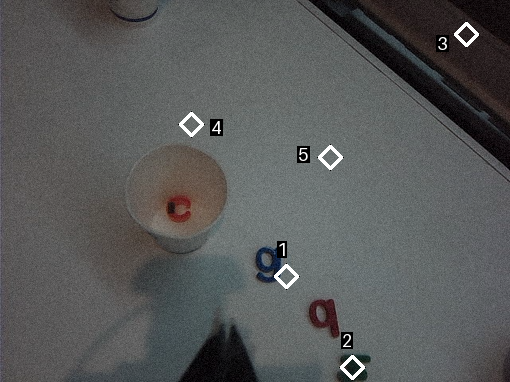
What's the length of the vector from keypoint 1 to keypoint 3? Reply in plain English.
15.2 inches
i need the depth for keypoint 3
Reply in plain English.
The depth is 18.1 inches.
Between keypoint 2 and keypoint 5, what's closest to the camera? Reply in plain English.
It's keypoint 2.
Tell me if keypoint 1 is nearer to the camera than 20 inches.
yes
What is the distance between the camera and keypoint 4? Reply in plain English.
Roughly 15.0 inches.
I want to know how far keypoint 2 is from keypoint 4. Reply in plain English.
Best guess: 10.8 inches.
